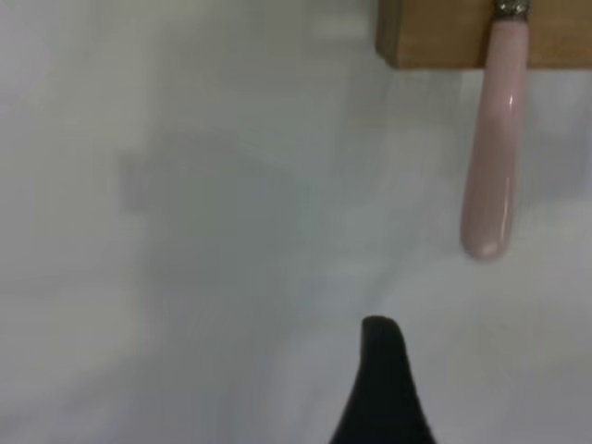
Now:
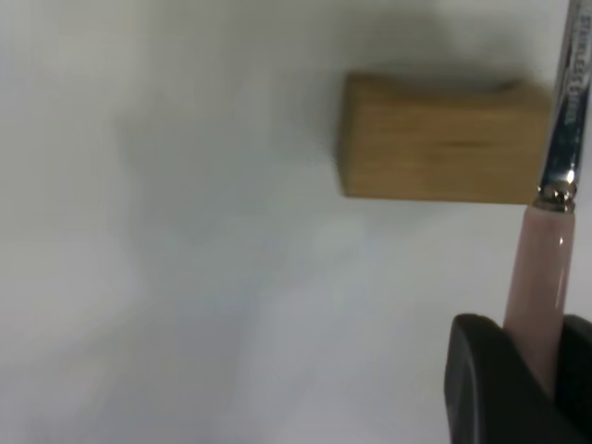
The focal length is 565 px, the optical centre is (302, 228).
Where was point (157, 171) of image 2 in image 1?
[188, 69]
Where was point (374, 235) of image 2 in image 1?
[418, 137]
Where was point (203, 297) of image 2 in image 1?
[238, 217]
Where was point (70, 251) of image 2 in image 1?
[99, 166]
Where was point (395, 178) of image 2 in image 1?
[448, 32]
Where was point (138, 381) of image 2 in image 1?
[171, 318]
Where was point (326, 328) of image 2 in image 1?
[368, 251]
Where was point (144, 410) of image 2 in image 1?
[178, 352]
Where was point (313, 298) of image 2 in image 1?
[354, 215]
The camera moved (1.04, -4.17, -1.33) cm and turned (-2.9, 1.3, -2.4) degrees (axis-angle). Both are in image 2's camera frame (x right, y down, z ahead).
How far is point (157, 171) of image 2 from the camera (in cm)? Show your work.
Same point in image 1: (188, 69)
Lens distortion: small
Corrected for the turn = (188, 69) rotated by (2.9, -1.3, 2.4) degrees = (180, 32)
Shift in y = 32 - 171 = -139 px
Pixels from centre = 32 - 228 = -196 px
Depth = (focal length * move down - pixels from centre * move ahead) / shift = (565 * (-4.17) - (-196) * (-1.33)) / (-139) = (-2356.05 - 260.68) / (-139) = -2616.73 / (-139) = 18.8 cm
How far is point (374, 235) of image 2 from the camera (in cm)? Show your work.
Same point in image 1: (418, 137)
Lens distortion: small
Corrected for the turn = (418, 137) rotated by (2.9, -1.3, 2.4) degrees = (410, 113)
Shift in y = 113 - 235 = -122 px
Pixels from centre = 113 - 228 = -115 px
Depth = (focal length * move down - pixels from centre * move ahead) / shift = (565 * (-4.17) - (-115) * (-1.33)) / (-122) = (-2356.05 - 152.95) / (-122) = -2509 / (-122) = 20.6 cm
